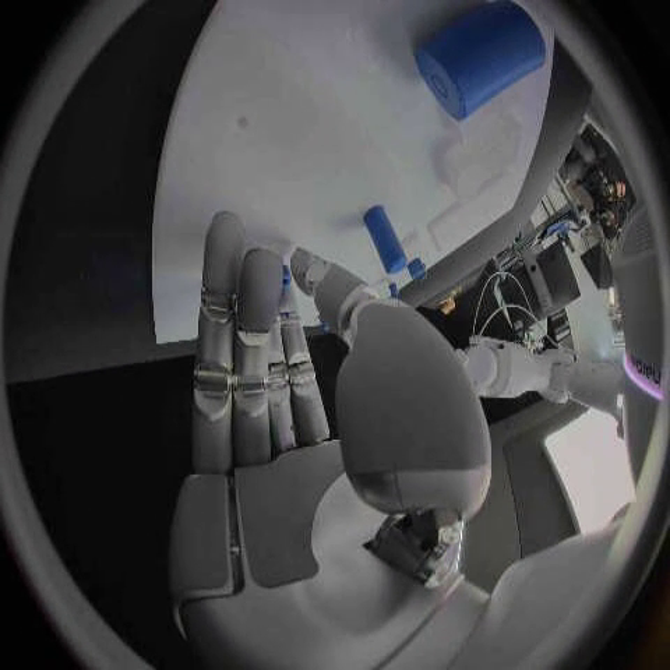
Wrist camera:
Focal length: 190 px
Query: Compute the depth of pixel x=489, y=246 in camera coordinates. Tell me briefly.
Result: Somewhere near 36.9 cm.
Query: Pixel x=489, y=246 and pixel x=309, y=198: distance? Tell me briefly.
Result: Looks like 52.4 cm.
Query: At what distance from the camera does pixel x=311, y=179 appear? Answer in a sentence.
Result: The camera is 9.2 cm from pixel x=311, y=179.
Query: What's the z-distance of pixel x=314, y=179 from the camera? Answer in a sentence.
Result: I'd estimate 9.3 cm.
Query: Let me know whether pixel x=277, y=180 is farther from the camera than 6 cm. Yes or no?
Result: Yes
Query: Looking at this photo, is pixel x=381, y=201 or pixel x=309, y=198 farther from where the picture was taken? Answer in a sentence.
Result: My answer is pixel x=381, y=201.
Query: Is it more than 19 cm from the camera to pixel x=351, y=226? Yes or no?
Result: No
